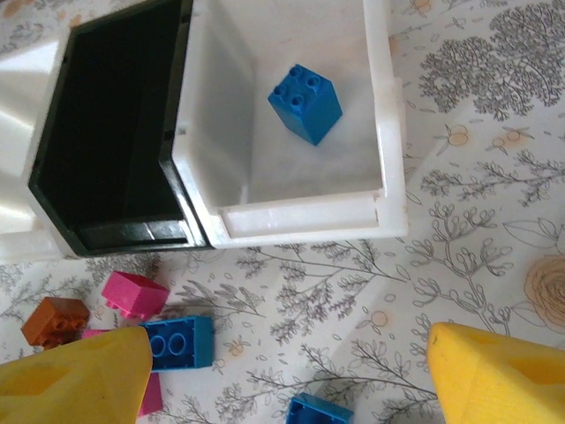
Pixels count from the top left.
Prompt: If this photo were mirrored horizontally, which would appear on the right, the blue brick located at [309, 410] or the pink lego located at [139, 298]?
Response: the pink lego

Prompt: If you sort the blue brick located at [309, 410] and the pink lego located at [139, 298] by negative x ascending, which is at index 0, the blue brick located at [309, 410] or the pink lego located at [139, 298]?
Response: the blue brick

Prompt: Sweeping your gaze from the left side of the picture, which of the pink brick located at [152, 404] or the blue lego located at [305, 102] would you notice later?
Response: the blue lego

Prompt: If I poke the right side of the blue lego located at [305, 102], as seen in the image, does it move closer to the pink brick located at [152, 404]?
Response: yes

